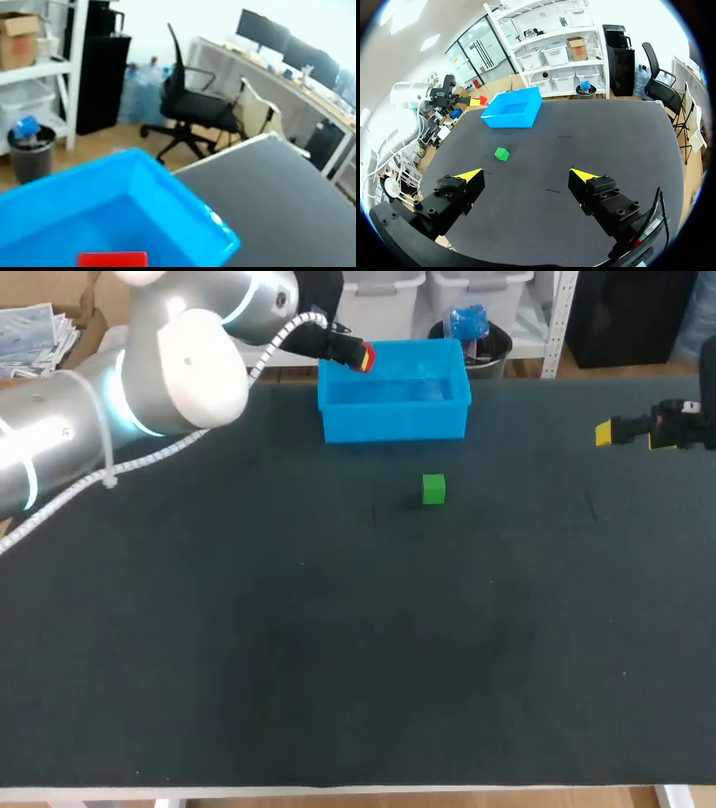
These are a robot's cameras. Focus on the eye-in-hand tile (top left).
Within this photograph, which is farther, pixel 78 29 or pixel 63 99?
pixel 63 99

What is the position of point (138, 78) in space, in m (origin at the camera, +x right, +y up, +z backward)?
(-0.278, 0.415, -1.867)

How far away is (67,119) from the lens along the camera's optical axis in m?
1.385

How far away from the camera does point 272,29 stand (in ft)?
8.632

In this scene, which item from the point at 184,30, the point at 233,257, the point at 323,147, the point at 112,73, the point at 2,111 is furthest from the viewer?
the point at 184,30

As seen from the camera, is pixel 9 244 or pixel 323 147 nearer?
pixel 9 244

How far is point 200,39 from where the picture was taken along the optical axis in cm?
250.6

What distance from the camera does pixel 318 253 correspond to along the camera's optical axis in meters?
0.378

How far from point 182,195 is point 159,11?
2143 millimetres

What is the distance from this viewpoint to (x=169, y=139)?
195.8 cm

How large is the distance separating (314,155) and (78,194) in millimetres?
2251

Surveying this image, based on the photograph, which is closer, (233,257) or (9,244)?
(9,244)

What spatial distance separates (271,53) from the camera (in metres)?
2.796

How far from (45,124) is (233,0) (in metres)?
2.477

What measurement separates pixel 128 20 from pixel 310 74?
1877mm

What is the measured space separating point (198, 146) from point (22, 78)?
1.288 meters

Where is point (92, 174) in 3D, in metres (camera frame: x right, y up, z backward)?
(-0.093, -0.044, -0.268)

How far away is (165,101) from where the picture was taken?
4.801 feet

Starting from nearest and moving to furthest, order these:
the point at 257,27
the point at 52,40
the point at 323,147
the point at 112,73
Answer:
the point at 52,40 → the point at 112,73 → the point at 323,147 → the point at 257,27

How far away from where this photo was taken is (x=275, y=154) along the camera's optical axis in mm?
626

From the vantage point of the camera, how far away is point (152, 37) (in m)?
2.156

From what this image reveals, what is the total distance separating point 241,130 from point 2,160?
1534mm

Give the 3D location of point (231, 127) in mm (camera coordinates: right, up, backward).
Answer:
(307, 40, -1457)
